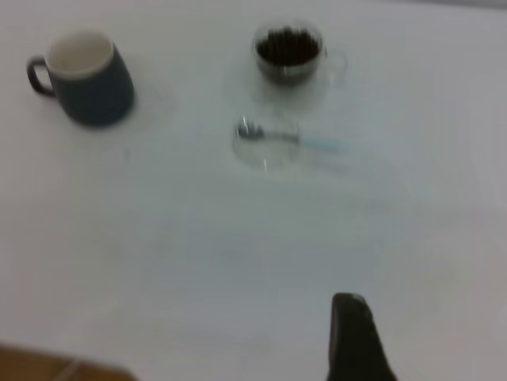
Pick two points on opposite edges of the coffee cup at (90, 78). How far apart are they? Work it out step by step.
True size: about 9.2 cm
Opposite edges: (57, 99), (122, 59)
Apparent size = sqrt((122 - 57)^2 + (99 - 59)^2) = 76 px
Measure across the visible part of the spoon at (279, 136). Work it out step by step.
True size: about 12.6 cm
Opposite edges: (237, 125), (335, 152)
Apparent size = sqrt((335 - 237)^2 + (152 - 125)^2) = 102 px
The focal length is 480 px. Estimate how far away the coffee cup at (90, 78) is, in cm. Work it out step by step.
Depth = focal length * true size / apparent size = 480 * 9.2 / 76 = 58.1 cm
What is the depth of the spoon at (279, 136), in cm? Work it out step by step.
Depth = focal length * true size / apparent size = 480 * 12.6 / 102 = 59.3 cm
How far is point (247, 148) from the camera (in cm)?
58.6
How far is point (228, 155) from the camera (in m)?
0.58
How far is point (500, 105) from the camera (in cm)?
60.5
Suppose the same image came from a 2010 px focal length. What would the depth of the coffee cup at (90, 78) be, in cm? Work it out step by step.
Depth = focal length * true size / apparent size = 2010 * 9.2 / 76 = 243.3 cm
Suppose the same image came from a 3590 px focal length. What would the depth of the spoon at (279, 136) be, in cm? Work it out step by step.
Depth = focal length * true size / apparent size = 3590 * 12.6 / 102 = 443.5 cm
